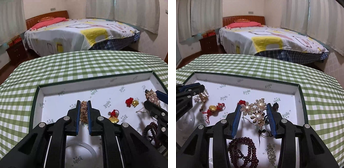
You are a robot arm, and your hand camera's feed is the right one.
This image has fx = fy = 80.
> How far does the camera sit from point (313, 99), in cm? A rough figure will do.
Around 19 centimetres.
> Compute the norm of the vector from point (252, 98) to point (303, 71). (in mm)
Around 274 millimetres.
